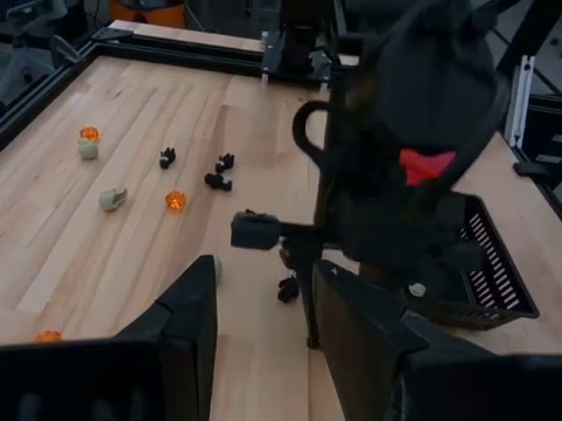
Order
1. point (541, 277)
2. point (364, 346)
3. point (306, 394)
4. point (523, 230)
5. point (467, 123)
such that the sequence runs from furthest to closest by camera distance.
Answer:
point (523, 230) > point (541, 277) > point (306, 394) > point (467, 123) > point (364, 346)

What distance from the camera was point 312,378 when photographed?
1.004ft

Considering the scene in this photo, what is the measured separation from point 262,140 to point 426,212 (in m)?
0.36

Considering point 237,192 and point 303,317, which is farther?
point 237,192

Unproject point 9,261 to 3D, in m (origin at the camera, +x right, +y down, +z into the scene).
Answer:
(-0.254, 0.048, 0.334)

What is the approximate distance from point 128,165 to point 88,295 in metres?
0.19

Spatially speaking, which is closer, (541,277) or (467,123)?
(467,123)

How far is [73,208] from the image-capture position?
39.3 cm

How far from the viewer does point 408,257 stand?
0.24 m

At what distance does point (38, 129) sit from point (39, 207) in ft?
0.52

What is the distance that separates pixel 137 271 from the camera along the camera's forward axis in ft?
1.15

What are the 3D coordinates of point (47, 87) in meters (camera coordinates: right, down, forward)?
(-0.350, -0.185, 0.540)

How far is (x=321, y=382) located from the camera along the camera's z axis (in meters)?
0.30

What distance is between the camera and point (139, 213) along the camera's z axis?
405mm

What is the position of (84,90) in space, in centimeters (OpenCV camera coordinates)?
(-31.0, -19.0, 57.5)

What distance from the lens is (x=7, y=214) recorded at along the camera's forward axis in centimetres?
37.3

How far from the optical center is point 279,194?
46.5cm

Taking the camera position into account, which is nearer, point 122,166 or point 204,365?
point 204,365

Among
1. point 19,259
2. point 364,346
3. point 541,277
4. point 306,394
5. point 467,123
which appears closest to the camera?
point 364,346

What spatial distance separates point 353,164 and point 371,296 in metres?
0.18

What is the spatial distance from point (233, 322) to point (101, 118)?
1.218ft

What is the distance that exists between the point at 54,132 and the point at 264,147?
0.28 meters

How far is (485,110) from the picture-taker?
0.642 feet
